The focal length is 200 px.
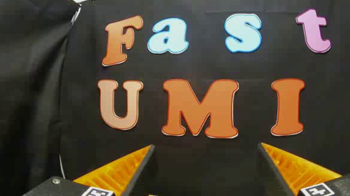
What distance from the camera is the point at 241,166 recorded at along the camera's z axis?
828 millimetres

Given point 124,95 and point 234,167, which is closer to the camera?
point 234,167

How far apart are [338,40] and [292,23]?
29.7cm

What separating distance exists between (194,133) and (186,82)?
0.291 metres

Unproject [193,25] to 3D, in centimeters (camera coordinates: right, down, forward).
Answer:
(9.5, -45.2, 99.3)

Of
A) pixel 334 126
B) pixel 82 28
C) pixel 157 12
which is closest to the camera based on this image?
pixel 334 126

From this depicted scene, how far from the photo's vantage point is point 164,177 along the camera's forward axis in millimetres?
926

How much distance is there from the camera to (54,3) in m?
1.056

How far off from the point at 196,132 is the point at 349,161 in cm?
83.2

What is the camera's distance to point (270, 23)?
87.1 cm

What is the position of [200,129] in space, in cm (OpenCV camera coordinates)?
(11.7, 17.6, 90.7)

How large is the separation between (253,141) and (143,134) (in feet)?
1.762

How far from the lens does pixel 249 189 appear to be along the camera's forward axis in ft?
2.618

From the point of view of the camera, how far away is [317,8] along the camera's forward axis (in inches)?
31.05

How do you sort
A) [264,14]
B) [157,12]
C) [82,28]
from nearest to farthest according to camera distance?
[264,14]
[157,12]
[82,28]

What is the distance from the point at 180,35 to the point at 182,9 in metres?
0.207

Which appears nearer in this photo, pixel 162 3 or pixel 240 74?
pixel 240 74

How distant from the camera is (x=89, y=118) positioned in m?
1.107

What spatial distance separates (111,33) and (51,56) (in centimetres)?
46.6

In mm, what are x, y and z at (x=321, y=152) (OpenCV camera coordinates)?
(672, 343, 717)

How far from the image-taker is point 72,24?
1.288 m

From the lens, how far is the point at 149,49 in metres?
1.048

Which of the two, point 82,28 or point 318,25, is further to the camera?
point 82,28
